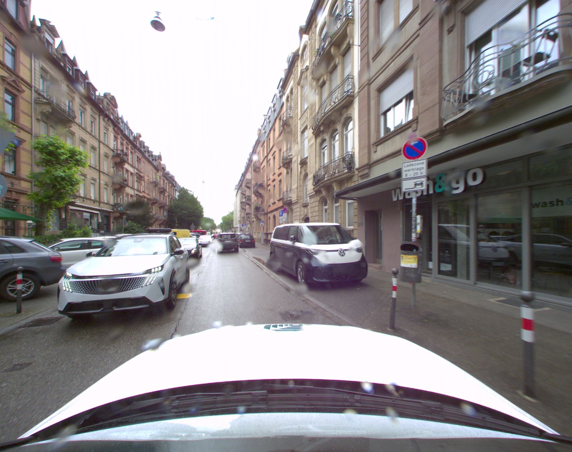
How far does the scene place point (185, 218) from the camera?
2367 inches

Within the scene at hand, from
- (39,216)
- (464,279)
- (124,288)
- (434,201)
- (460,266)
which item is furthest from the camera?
(39,216)

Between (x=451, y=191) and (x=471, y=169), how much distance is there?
2.53 ft

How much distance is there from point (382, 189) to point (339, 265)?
12.8ft

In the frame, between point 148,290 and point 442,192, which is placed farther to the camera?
point 442,192

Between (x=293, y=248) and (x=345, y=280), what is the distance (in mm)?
1871

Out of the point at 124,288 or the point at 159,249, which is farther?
the point at 159,249

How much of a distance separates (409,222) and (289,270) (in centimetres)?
435

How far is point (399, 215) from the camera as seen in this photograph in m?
8.34

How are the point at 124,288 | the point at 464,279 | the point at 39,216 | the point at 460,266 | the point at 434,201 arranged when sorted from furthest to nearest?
1. the point at 39,216
2. the point at 434,201
3. the point at 460,266
4. the point at 464,279
5. the point at 124,288

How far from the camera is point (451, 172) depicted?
244 inches

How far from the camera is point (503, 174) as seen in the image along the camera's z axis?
5834mm

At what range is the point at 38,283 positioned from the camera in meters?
5.77

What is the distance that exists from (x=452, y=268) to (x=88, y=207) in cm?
3222

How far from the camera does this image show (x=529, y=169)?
20.1ft

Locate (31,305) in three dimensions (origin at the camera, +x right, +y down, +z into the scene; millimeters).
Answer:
(-5658, 1753, 5137)

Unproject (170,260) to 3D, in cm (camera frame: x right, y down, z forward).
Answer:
(-257, 77, 525)

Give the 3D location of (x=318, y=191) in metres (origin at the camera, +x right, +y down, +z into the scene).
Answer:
(2.03, -2.14, 15.28)

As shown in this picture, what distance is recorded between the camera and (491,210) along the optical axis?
902cm

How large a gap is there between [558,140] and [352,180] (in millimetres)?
7368

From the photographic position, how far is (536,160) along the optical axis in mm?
5426

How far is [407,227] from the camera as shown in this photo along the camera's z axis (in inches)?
322
